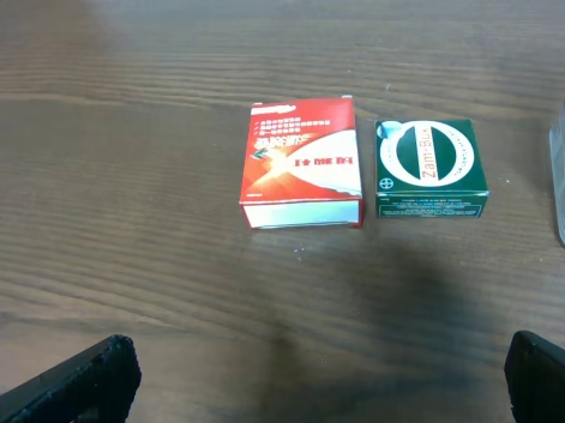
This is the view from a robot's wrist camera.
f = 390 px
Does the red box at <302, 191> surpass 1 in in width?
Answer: yep
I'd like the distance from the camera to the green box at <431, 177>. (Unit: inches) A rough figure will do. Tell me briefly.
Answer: The distance from the camera to the green box at <431, 177> is 9 in.
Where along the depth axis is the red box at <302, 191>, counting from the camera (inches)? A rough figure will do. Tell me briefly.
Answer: From where the picture was taken, the red box at <302, 191> is about 9 in away.
